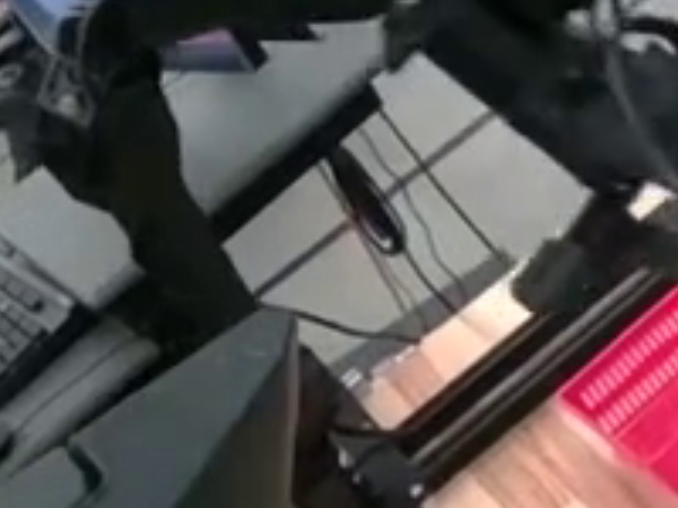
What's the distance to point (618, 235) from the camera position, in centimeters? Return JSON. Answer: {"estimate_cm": 51.2}
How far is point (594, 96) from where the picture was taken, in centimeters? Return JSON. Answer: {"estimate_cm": 49.1}
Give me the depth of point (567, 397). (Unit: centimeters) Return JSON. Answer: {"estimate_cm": 78.4}
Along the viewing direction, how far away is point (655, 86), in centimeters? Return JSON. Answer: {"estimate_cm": 47.6}
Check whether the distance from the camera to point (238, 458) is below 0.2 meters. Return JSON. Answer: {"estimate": true}
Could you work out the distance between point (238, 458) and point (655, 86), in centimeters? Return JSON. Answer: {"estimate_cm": 42.8}
